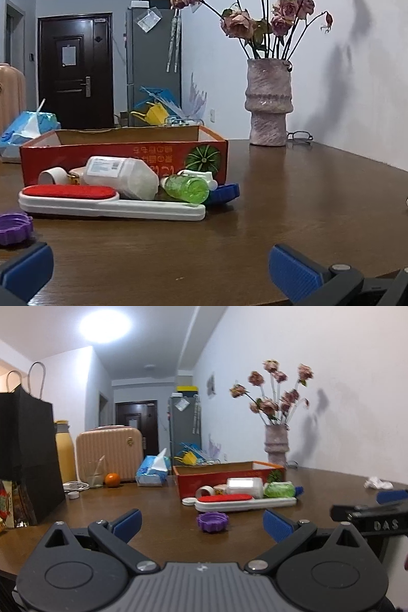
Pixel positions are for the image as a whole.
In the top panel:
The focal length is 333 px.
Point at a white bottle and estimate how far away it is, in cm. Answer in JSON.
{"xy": [126, 176], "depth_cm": 40.5}
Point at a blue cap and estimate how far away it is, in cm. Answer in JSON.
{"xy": [224, 192], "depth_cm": 40.8}
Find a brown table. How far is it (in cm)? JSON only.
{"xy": [295, 202], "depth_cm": 42.9}
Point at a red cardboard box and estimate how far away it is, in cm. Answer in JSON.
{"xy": [55, 158], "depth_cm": 49.9}
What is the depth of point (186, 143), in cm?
49.8
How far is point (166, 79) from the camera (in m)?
3.351
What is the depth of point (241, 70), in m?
1.665
